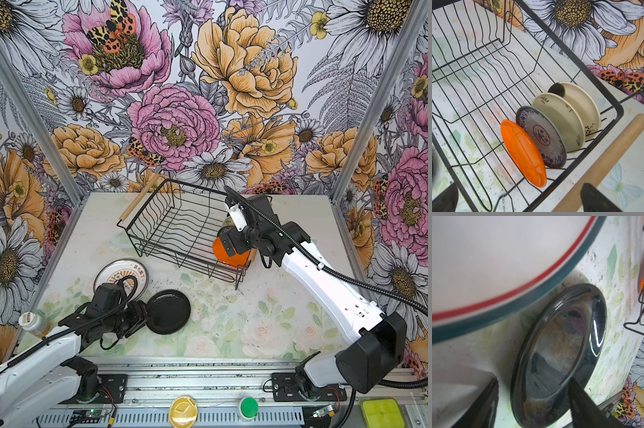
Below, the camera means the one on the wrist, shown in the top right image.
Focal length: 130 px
Q1. teleop check: sideways distance from claw to the blue-patterned plate at (542, 136)? Measure in centimetres. Use a full sentence.
A1. Seen from the wrist camera, the blue-patterned plate at (542, 136) is offset from the fingertips by 5.5 cm right.

Q2. teleop check: sideways distance from claw to the orange plate at (524, 155)? Measure in centimetres. Use a full sentence.
A2. Seen from the wrist camera, the orange plate at (524, 155) is offset from the fingertips by 1.2 cm right.

Q3. Along the approach direction, how far is the blue-patterned plate at (542, 136) past the fingertips? Measure in centimetres. Use a full sentence.
A3. The blue-patterned plate at (542, 136) lies ahead of the gripper tips, along the gripper axis, by 17.9 cm.

Q4. I need the approach-axis distance from the fingertips to the orange plate at (524, 155). Measure in centimetres. Use a full sentence.
A4. To be level with the orange plate at (524, 155), the gripper must still advance 13.1 cm.

